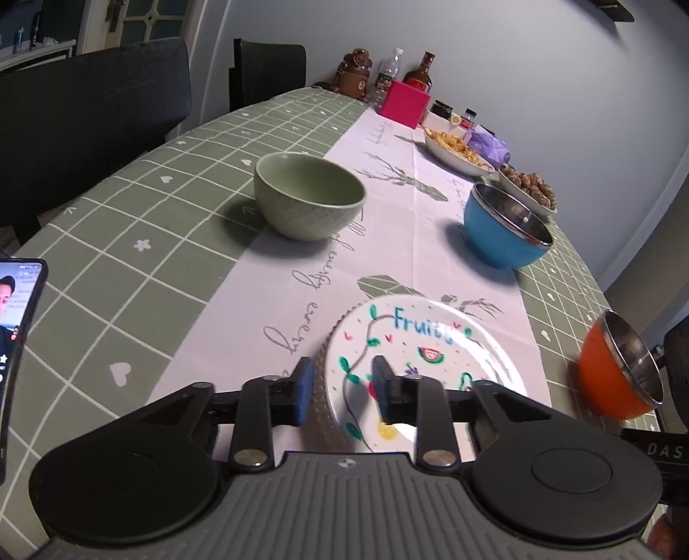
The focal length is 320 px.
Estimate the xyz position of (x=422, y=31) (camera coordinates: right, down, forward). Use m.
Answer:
(0.265, -0.885, 0.823)

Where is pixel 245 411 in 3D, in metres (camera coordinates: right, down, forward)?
(-0.027, 0.033, 0.079)

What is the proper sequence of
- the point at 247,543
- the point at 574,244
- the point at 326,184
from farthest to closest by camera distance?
the point at 574,244
the point at 326,184
the point at 247,543

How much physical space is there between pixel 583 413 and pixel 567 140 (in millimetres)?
1205

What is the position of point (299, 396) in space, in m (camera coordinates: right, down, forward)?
(-0.015, 0.036, 0.101)

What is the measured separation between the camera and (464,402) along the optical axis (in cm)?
9.4

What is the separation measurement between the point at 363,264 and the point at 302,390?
7.66 inches

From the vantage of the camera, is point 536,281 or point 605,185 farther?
point 605,185

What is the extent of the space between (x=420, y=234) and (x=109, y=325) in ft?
1.084

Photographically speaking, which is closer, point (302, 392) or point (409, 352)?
point (302, 392)

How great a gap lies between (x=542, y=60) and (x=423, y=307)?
122.4 cm

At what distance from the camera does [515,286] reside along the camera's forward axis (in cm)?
37.1

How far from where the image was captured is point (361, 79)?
884 mm

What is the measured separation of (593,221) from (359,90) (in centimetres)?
118.3

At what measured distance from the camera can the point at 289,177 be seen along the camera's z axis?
0.293 meters

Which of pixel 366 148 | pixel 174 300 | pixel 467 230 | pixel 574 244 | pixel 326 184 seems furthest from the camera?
pixel 574 244

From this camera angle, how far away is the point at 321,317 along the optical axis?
8.95 inches

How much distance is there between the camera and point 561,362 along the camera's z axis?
294 mm

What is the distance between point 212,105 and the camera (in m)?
1.094

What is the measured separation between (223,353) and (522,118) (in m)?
1.274

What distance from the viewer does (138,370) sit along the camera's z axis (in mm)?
150

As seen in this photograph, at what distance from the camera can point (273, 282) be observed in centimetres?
23.5

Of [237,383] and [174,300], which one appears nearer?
[237,383]
